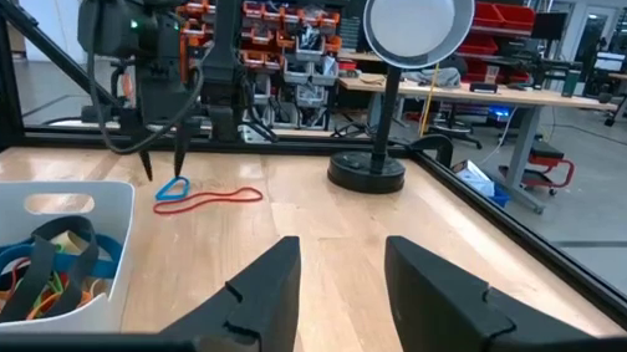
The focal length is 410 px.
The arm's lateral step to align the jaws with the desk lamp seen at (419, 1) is 122mm right.
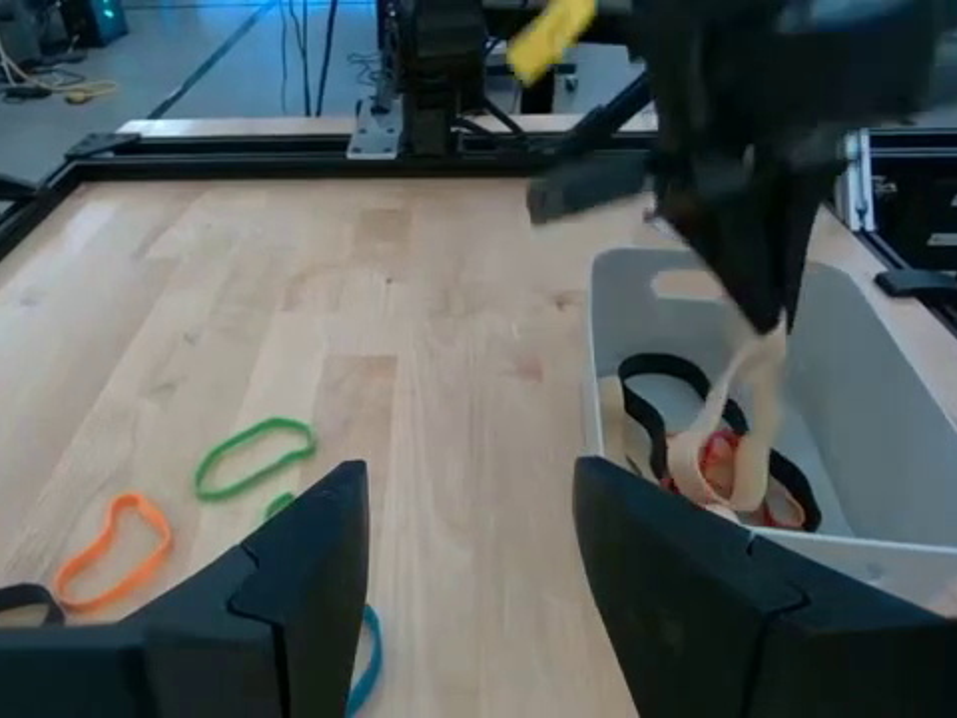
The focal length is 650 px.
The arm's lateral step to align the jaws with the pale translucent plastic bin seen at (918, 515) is 200mm right.
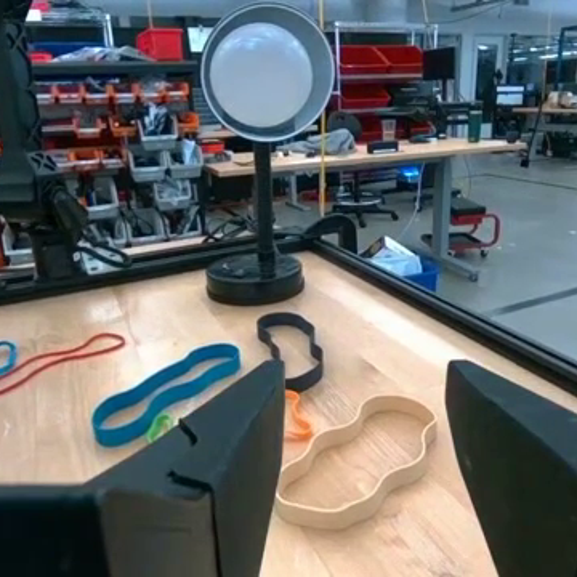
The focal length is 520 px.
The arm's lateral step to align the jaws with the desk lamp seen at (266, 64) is 54mm left.
